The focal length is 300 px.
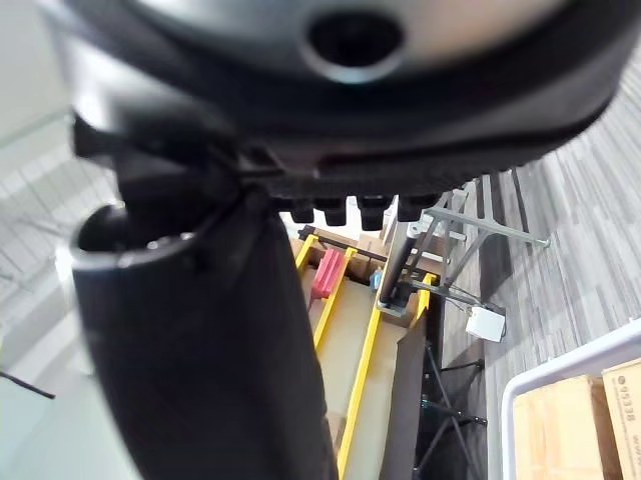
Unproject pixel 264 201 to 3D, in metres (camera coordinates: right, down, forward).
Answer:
(-0.013, -0.009, 0.064)

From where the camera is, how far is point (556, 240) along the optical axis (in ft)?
4.299

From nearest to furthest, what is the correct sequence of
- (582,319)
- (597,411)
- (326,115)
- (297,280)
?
(326,115), (297,280), (597,411), (582,319)

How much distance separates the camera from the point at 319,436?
0.081 m

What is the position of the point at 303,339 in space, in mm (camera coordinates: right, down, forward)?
(-6, 23, 73)

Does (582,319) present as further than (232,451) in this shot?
Yes

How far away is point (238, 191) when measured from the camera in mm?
59

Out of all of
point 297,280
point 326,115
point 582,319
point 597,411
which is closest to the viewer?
point 326,115

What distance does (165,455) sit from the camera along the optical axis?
62 millimetres

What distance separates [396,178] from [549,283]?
1542mm

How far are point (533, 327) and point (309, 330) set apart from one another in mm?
1551

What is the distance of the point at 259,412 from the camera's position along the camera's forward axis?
0.063m

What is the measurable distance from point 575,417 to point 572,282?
1.036 meters

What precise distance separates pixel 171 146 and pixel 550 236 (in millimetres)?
1660

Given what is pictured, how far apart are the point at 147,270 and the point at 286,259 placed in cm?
2.8

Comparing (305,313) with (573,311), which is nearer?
(305,313)

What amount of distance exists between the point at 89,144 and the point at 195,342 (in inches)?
1.59

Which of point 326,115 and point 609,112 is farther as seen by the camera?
point 609,112

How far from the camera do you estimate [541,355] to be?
121.4cm

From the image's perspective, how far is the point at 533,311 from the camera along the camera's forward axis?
133.5 centimetres

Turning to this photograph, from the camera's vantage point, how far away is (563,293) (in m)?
1.189

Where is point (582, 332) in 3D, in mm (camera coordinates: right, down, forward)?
(885, 300, 1048)

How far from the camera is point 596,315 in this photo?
101.0 centimetres
